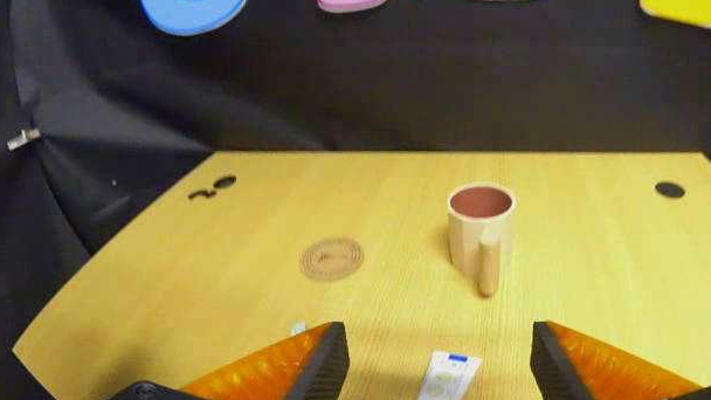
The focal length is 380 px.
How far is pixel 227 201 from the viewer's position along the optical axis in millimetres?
706

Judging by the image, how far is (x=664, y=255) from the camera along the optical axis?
0.365 metres

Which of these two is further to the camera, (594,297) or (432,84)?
(432,84)

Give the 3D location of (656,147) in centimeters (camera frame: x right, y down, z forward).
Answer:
(56.5, -9.9, 53.8)

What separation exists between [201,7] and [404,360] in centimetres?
68.5

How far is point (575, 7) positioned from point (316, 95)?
0.482 metres

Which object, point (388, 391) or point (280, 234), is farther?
point (280, 234)

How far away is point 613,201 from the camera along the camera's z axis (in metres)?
0.484

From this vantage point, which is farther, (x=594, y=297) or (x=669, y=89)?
(x=669, y=89)

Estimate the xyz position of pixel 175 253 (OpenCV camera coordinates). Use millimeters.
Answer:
(-312, 108, 590)

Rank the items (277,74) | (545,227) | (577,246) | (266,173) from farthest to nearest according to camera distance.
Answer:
(266,173)
(277,74)
(545,227)
(577,246)

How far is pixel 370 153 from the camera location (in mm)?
765

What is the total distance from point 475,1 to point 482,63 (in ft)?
0.391

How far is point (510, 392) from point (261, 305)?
0.314 m

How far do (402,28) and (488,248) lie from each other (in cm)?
40.4

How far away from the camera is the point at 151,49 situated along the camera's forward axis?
0.658 metres

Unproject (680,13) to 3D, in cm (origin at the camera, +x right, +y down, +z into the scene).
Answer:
(48.3, -31.9, 34.2)

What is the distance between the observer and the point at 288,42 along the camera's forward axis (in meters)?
0.594

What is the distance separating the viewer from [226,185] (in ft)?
2.507

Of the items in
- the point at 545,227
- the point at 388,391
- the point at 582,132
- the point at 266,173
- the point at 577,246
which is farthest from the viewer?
the point at 266,173

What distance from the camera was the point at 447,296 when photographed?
0.422m

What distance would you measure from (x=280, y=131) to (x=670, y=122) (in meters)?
0.779

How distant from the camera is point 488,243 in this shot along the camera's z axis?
13.67 inches
